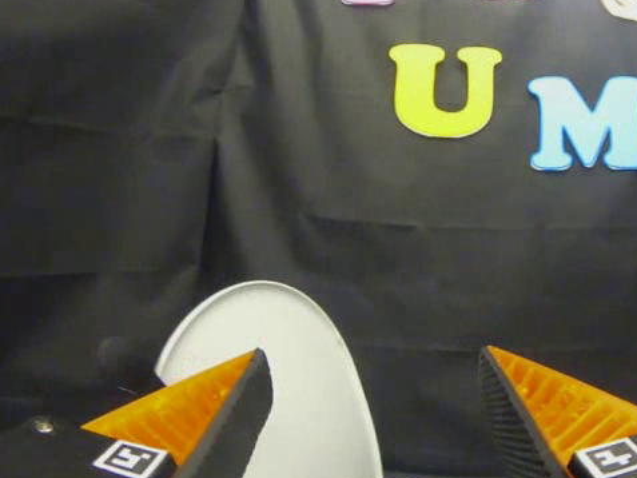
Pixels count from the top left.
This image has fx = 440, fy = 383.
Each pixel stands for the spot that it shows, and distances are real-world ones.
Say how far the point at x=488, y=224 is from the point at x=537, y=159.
About 0.241 m
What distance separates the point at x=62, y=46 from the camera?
About 0.741 m
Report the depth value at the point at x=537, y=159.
About 1.021 m
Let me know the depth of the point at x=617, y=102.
About 0.954 m
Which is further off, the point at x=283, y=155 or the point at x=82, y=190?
The point at x=283, y=155
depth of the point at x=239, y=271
About 1.186 m
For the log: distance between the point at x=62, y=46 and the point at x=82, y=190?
About 0.361 m
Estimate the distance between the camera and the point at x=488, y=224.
About 1.055 m
